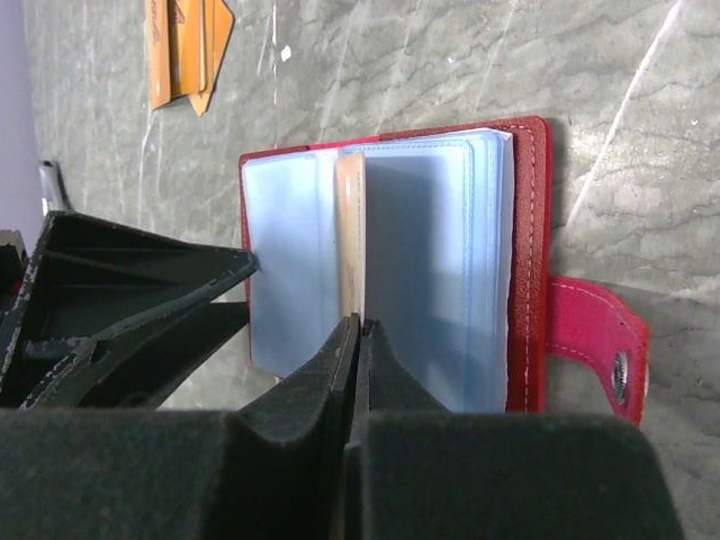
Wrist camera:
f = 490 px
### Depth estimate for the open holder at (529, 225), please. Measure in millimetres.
126 mm

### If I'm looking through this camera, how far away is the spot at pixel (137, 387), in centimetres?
20.9 cm

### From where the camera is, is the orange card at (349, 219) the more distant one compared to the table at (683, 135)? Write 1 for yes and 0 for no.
1

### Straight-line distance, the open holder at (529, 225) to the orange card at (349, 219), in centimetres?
5.3 cm

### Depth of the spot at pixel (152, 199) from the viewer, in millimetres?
335 mm

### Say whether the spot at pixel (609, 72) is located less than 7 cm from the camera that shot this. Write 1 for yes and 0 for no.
0

